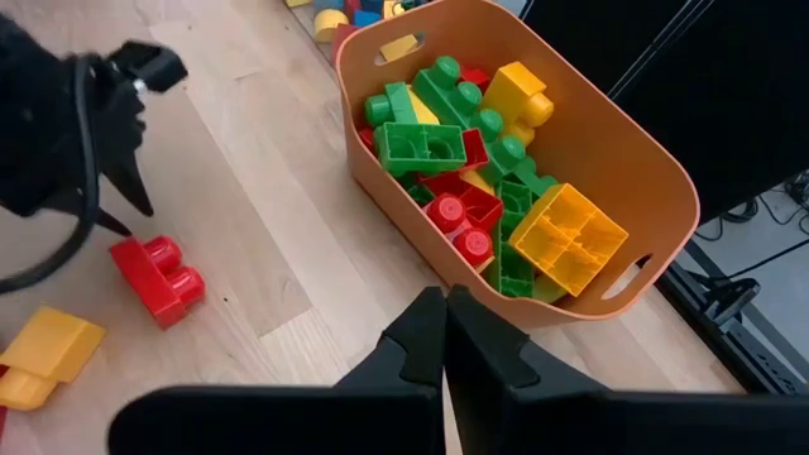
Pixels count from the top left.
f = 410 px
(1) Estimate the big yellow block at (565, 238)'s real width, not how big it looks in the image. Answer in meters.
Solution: Somewhere near 0.071 meters.
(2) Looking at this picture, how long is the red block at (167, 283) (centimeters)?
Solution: About 6.3 centimeters, I think.
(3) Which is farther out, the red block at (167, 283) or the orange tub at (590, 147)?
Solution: That would be the orange tub.
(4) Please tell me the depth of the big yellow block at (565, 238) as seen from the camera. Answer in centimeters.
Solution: Maybe 31.9 centimeters.
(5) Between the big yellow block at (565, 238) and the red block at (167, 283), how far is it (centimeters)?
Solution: My estimate is 29.9 centimeters.
